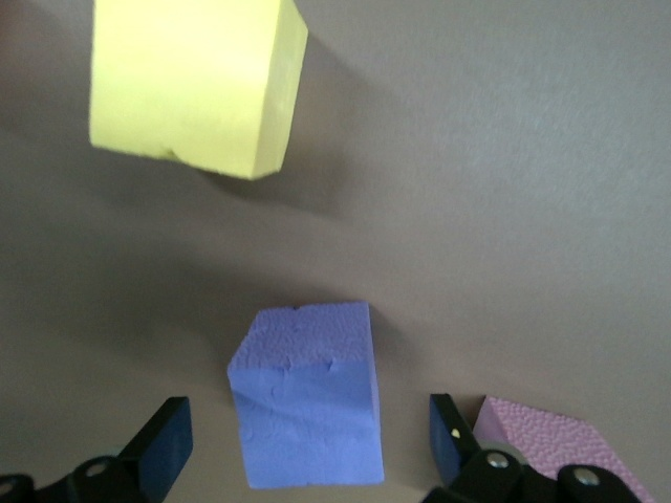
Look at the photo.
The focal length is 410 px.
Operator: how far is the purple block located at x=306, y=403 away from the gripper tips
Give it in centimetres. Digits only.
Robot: 1.3
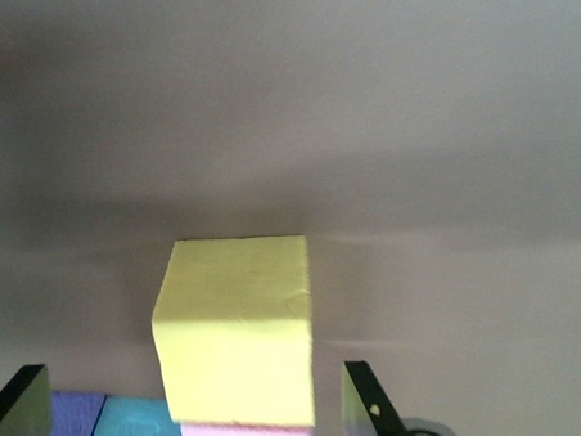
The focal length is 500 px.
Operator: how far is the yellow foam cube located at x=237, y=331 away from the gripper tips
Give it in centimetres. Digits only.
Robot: 2.6
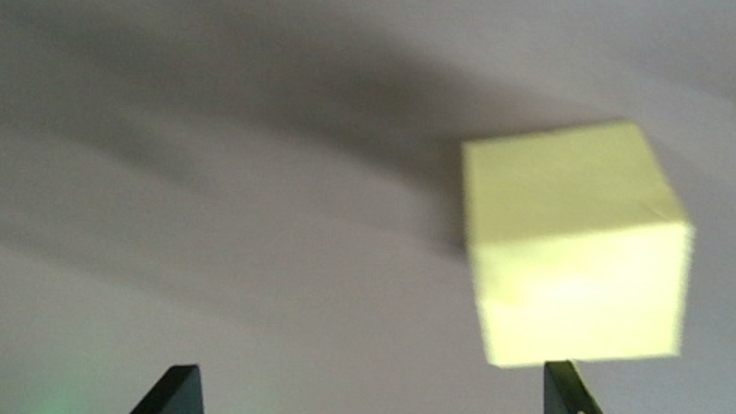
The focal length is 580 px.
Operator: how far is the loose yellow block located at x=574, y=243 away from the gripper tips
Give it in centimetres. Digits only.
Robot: 6.8
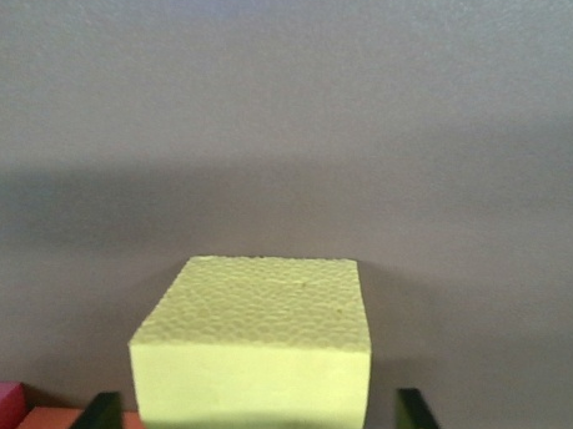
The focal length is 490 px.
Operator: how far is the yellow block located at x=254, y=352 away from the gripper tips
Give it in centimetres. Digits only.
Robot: 5.5
